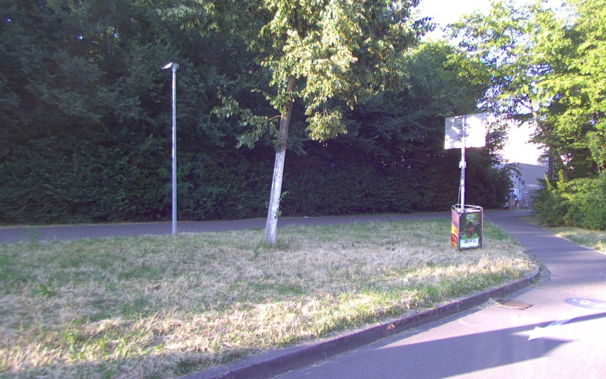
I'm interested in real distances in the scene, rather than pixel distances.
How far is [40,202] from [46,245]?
710cm

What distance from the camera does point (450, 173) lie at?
29165mm

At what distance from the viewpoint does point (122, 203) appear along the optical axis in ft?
48.9

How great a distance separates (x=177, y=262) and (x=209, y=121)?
34.1 feet

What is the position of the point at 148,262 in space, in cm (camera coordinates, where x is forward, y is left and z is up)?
(656, 247, -112)

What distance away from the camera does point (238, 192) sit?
18.1 meters

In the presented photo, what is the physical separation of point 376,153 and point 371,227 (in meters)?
12.2

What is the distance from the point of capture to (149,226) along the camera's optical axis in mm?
13683

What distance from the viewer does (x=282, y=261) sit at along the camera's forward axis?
24.5 ft

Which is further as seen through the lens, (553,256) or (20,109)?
(20,109)

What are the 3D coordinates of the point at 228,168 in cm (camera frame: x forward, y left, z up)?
(1769, 318, 86)

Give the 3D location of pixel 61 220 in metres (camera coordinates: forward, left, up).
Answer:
(14.09, 8.24, -1.03)

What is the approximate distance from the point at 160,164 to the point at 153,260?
9.56 metres

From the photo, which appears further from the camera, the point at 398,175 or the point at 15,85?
the point at 398,175

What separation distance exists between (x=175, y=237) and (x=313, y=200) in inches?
457

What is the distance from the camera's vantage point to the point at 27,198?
1347 centimetres

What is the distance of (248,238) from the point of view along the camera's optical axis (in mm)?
10116

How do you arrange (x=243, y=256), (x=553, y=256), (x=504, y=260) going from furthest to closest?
1. (x=553, y=256)
2. (x=504, y=260)
3. (x=243, y=256)

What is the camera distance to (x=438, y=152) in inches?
1071

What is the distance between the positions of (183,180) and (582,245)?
14183mm

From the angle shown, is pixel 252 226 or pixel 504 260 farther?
pixel 252 226

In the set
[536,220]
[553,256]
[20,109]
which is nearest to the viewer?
[553,256]

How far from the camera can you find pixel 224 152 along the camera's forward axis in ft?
57.2
